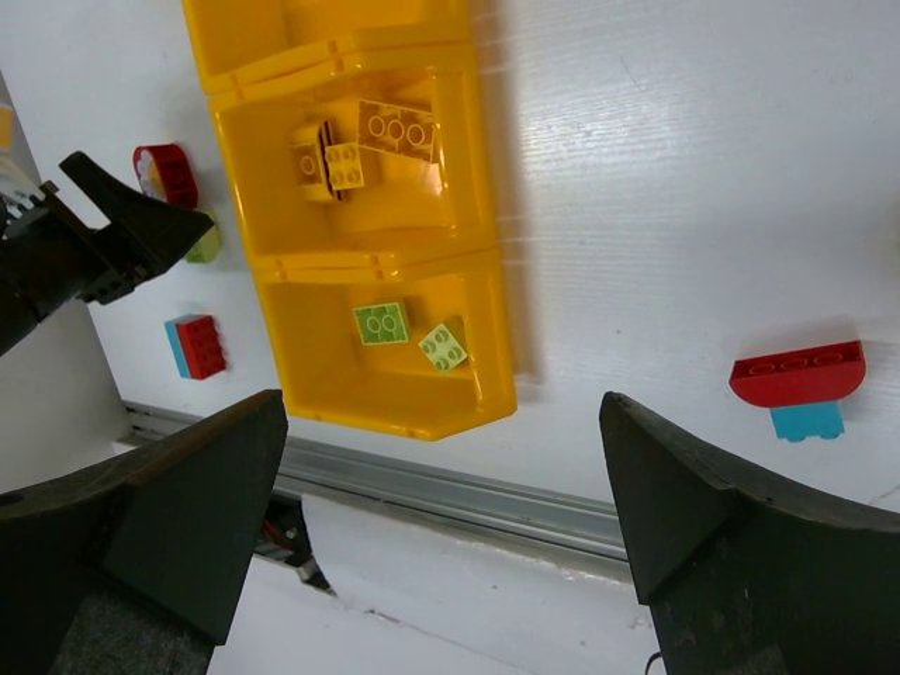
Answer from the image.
Getting the small teal brick at [798, 422] to the green brick at [383, 324] means moving it which way on screen, right or left?
Left
does moving the green brick at [383, 324] to the small teal brick at [798, 422] mean bringing it closer to the camera or farther from the camera?
Closer
